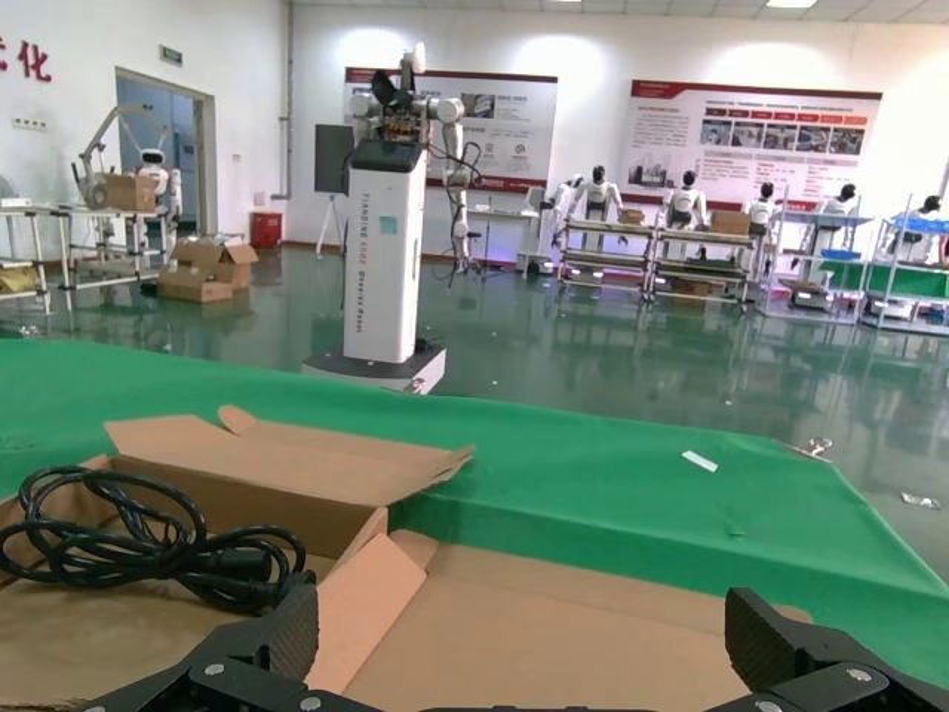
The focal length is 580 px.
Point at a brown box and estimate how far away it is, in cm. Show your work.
Pixel: (129, 193)
Edges: (106, 192), (154, 192)
Apparent size = 154 - 106 = 48 px
True size ≈ 37.2 cm
Distance from the camera = focal length × true size / apparent size = 580 × 37.2 / 48 = 449.5 cm
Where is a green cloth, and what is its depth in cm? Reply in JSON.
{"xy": [568, 488], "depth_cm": 58.7}
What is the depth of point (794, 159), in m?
5.930
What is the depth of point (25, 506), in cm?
39.7
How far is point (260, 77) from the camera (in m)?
6.500
